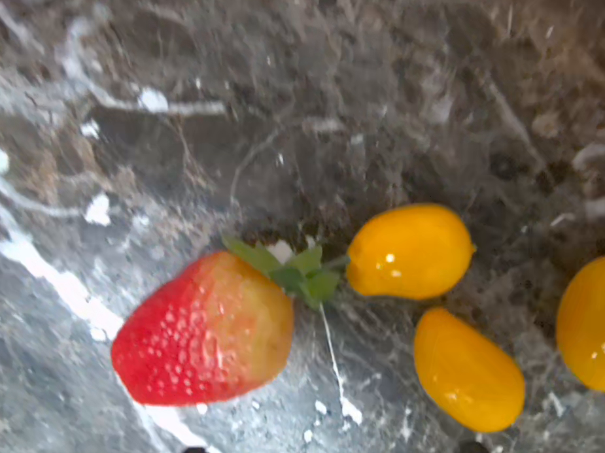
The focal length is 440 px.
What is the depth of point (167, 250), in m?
0.150
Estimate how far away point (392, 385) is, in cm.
15.2
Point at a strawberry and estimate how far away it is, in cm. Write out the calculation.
Position in the image: (201, 345)
Opposite edges: (129, 392), (320, 261)
Size in pixels = √((320 − 129)² + (392 − 261)²) = 232 px
Actual size ≈ 6.8 cm
Distance from the camera = focal length × actual size / size in pixels = 440 × 6.8 / 232 = 12.9 cm
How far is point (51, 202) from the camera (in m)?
0.150
